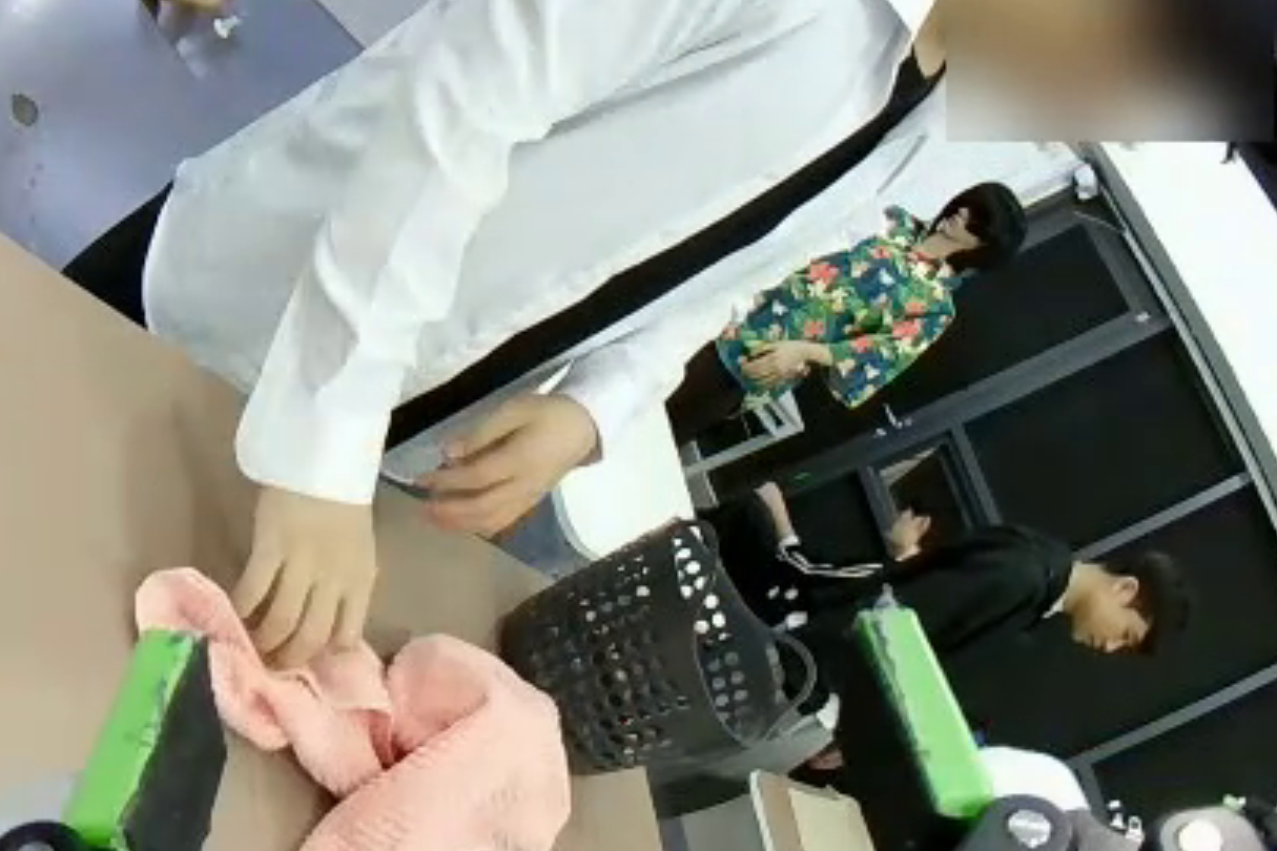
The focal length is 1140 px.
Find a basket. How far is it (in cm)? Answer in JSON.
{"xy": [660, 669], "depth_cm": 99.5}
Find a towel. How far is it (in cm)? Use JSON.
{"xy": [436, 754], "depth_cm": 78.1}
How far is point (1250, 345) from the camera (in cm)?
367.3
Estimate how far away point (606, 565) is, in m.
1.086
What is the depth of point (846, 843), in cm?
224.8
